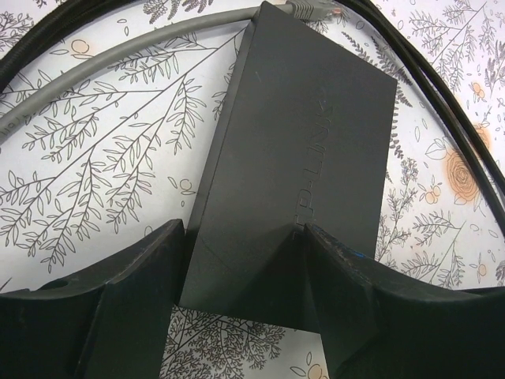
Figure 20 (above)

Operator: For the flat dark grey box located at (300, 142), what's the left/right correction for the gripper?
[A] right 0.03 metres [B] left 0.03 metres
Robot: [A] right 0.03 metres
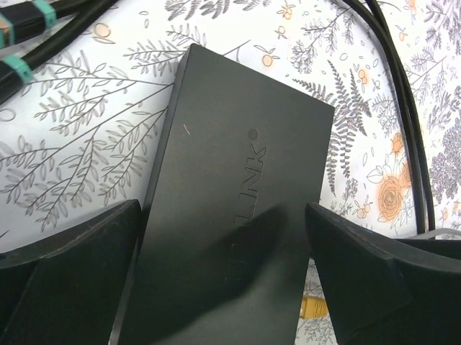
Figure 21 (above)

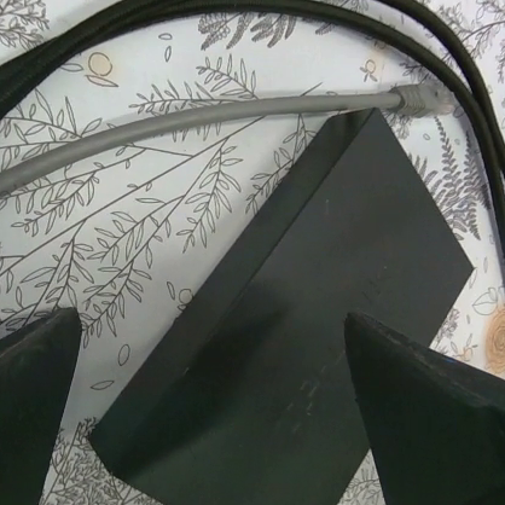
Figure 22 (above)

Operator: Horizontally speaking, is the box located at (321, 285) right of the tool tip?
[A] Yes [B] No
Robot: [A] Yes
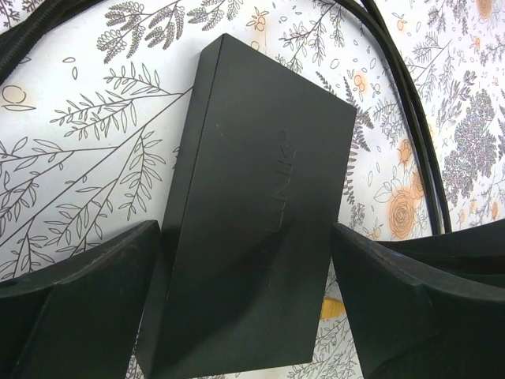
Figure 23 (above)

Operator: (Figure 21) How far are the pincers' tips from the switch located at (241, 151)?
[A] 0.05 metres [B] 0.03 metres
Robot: [B] 0.03 metres
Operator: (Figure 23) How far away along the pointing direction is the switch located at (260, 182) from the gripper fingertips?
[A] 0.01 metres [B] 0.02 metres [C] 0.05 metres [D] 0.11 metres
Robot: [B] 0.02 metres
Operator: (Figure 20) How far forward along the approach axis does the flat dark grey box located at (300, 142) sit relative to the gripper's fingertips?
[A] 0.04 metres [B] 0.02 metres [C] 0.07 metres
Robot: [A] 0.04 metres
